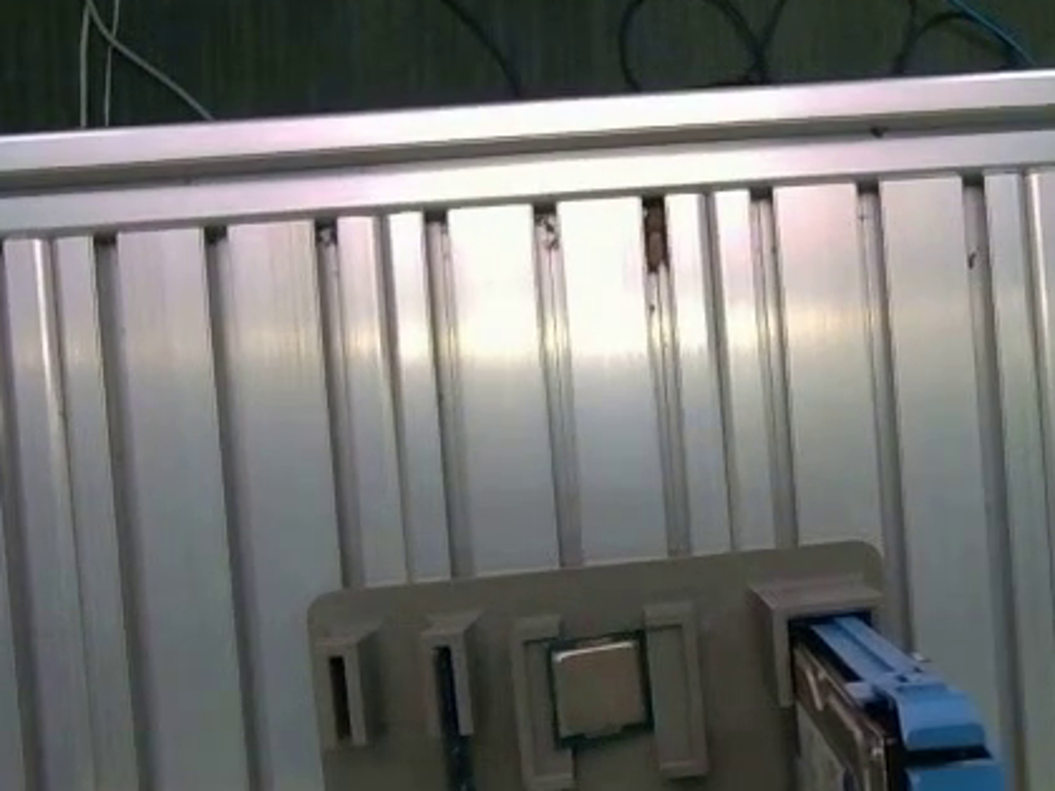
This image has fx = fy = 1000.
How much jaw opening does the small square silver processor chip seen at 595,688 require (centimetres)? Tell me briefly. Maybe 3.1 centimetres.
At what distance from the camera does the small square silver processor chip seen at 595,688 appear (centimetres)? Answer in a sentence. I'd say 35.1 centimetres.
